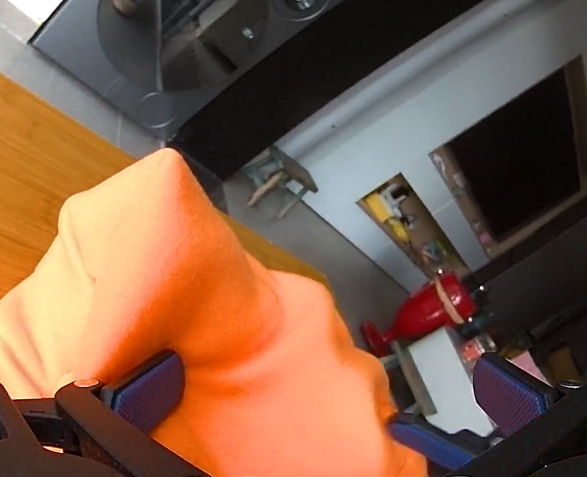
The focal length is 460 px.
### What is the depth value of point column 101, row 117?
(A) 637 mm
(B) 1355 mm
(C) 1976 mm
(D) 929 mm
B

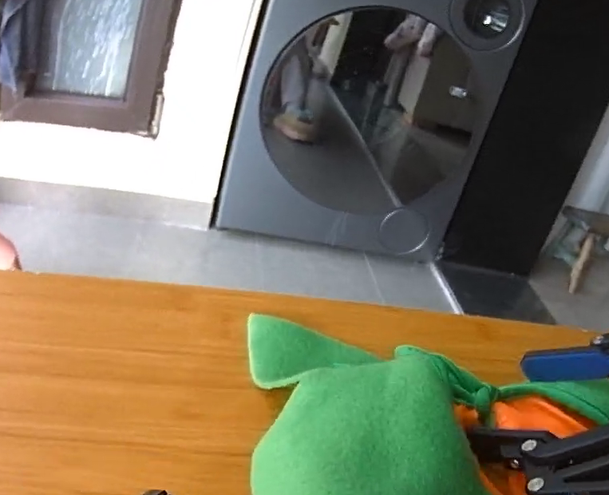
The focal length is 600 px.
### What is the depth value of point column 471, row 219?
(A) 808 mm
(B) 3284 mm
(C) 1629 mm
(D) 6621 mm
C

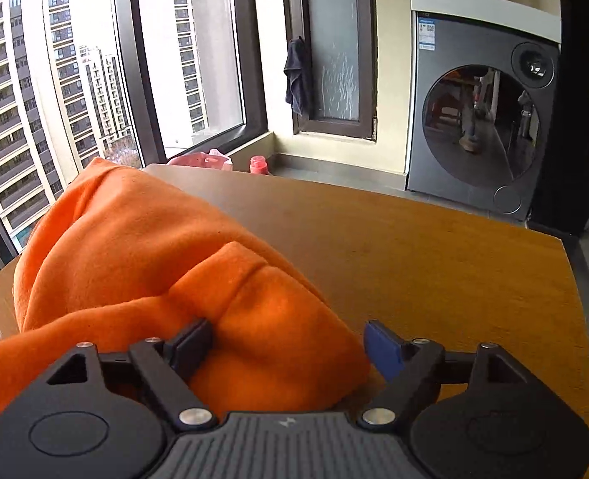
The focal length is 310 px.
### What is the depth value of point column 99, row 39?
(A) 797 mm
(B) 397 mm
A

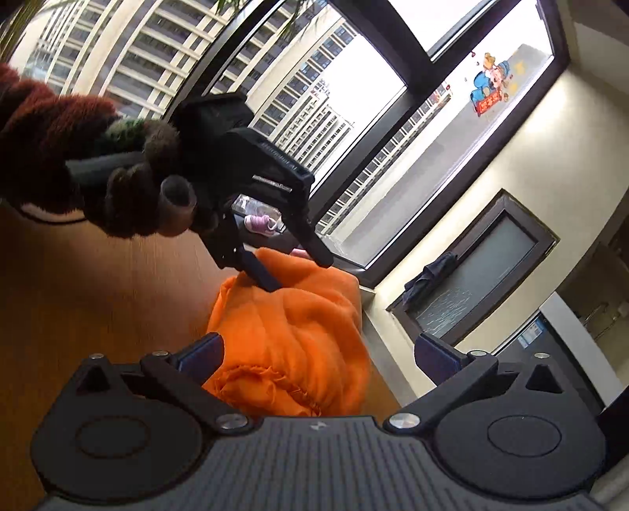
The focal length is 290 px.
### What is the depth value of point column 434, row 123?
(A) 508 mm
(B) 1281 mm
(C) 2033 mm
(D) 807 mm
B

